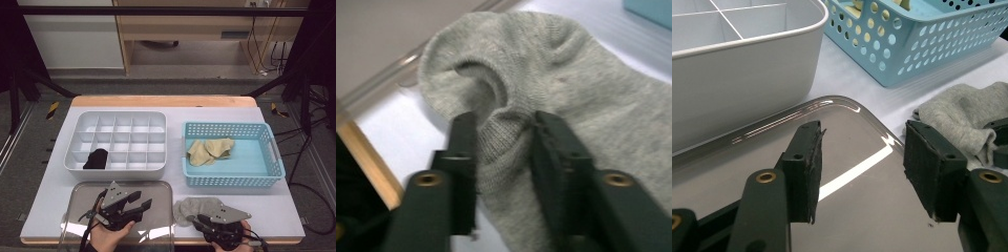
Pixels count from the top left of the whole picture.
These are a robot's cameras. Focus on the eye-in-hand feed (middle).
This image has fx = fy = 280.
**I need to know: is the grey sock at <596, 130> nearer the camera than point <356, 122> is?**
yes

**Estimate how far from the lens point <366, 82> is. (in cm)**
13.9 cm

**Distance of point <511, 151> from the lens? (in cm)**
9.1 cm

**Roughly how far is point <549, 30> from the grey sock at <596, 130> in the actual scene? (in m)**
0.043 m

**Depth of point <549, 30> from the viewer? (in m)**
0.112 m

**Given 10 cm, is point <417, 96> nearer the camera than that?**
no

